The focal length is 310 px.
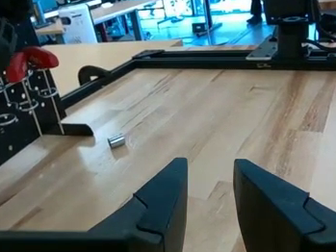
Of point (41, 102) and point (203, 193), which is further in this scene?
point (41, 102)

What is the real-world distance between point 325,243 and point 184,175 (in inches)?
1.80

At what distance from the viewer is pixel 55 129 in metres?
0.50

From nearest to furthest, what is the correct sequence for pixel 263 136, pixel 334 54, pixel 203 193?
pixel 203 193
pixel 263 136
pixel 334 54

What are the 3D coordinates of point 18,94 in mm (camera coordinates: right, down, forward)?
(-194, -41, 412)

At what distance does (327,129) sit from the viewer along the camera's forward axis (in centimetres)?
38.3

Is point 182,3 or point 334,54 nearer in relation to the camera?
point 334,54

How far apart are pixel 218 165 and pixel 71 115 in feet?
1.07

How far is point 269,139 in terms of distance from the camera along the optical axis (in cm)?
38.9

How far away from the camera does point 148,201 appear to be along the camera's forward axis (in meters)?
0.07

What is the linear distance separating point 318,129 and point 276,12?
0.848 ft

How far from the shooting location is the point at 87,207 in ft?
1.10

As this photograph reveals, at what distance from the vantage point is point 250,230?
0.280 ft

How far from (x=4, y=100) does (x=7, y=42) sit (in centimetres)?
22.7

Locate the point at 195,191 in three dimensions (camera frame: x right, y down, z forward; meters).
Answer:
(0.029, 0.068, 0.326)

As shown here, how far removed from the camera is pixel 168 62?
72.5 centimetres

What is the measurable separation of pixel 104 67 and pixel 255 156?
618 millimetres

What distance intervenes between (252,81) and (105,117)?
0.27 metres

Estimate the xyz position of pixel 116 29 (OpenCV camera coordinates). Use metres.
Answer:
(-0.638, -1.194, 3.846)

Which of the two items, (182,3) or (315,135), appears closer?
(315,135)

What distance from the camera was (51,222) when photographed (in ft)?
1.07

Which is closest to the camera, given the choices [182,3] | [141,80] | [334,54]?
[334,54]

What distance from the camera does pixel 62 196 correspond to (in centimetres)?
36.1
